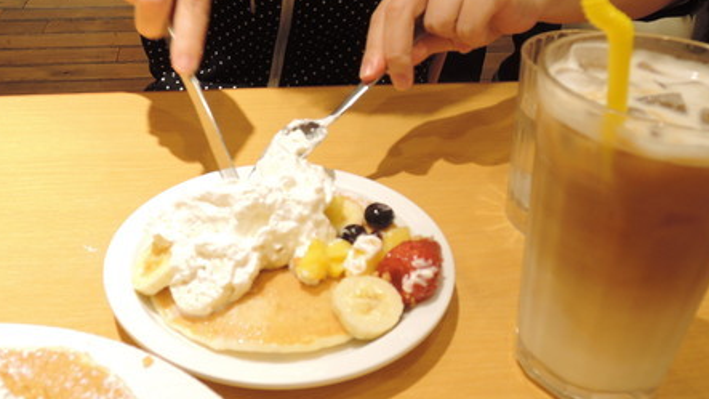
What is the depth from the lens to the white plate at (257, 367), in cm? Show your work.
Opposite edges: (101, 285), (455, 278)
Physical size across the view ≈ 17.1 cm
Apparent size = √((455 − 101)² + (285 − 278)²) = 354 px
Focal length ≈ 710 px
Distance from the camera = focal length × physical size / apparent size = 710 × 17.1 / 354 = 34.3 cm
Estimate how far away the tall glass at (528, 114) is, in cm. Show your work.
Opposite edges: (557, 30), (512, 223)
Physical size across the view ≈ 11.3 cm
Apparent size = √((557 − 512)² + (223 − 30)²) = 198 px
Distance from the camera = focal length × physical size / apparent size = 710 × 11.3 / 198 = 40.5 cm
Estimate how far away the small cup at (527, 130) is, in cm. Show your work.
Opposite edges: (551, 30), (509, 220)
Physical size across the view ≈ 11.0 cm
Apparent size = √((551 − 509)² + (220 − 30)²) = 195 px
Distance from the camera = focal length × physical size / apparent size = 710 × 11.0 / 195 = 40.1 cm
